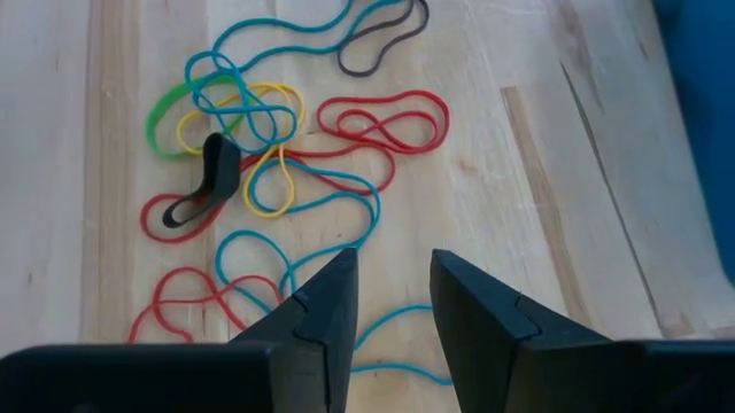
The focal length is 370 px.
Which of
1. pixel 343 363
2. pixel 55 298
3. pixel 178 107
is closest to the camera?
pixel 343 363

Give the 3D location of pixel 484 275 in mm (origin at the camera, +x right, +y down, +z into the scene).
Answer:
(27, 16, 87)

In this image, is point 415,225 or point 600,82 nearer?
point 415,225

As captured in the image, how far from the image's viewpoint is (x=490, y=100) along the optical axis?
0.229 metres

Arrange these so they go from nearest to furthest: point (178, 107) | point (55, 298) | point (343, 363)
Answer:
point (343, 363), point (55, 298), point (178, 107)

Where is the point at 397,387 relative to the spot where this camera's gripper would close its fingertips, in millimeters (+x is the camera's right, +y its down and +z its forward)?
(5, 70, 72)

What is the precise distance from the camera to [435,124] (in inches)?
8.73

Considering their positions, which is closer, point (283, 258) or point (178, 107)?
point (283, 258)

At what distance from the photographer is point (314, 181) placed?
0.697ft

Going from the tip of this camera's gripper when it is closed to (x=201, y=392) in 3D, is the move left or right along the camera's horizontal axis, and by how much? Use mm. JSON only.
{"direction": "left", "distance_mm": 26}

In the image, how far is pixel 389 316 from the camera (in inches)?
7.48

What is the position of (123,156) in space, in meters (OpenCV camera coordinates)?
(-0.141, -0.028, 0.217)

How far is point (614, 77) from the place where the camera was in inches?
9.19

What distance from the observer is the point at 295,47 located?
0.237 metres

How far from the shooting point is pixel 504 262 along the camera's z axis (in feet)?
0.655

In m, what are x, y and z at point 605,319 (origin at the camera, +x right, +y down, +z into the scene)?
(0.123, 0.059, 0.191)

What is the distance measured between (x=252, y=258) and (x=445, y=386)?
0.117 metres

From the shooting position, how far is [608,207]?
0.684 ft

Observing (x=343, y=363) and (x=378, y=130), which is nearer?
(x=343, y=363)

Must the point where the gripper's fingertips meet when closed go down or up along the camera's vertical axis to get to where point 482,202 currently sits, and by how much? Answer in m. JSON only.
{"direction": "up", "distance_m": 0.020}

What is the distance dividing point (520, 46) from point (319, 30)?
0.130m

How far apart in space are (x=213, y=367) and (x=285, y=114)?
20.5 cm

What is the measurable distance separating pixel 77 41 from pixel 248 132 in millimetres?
136

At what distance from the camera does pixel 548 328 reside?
0.063m

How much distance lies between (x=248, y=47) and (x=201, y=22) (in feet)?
0.128

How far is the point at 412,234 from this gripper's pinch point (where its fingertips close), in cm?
9.6

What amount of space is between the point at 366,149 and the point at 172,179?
112 millimetres
